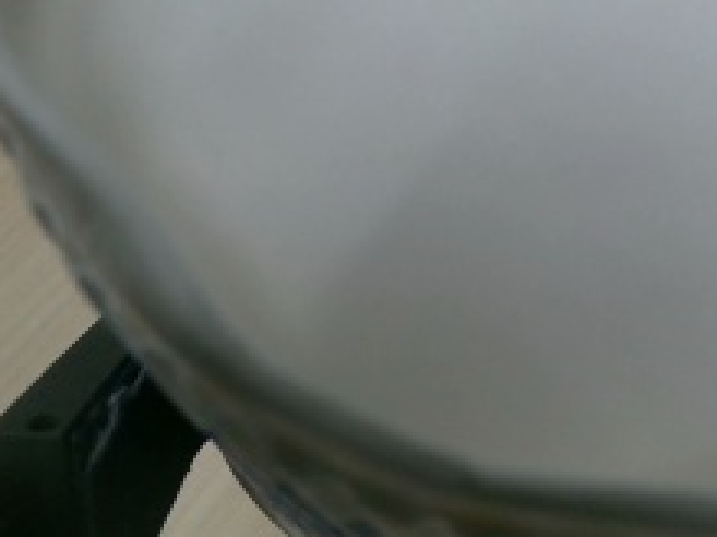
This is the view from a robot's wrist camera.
The distance from the camera to the spot at (99, 486) is 0.07m.
Seen from the camera, the spot at (11, 312) lies at a depth of 0.28m.
In this image, the depth of the spot at (211, 532) is roughly 0.26m.
Comparing the spot at (86, 509) and the spot at (70, 266), the more distant object is the spot at (70, 266).
The z-distance from the camera to the spot at (181, 535) is 0.26m.
In this image, the depth of the spot at (11, 505) is roughly 0.07m.
The distance from the spot at (11, 312) to the spot at (99, 486) is 0.23m.
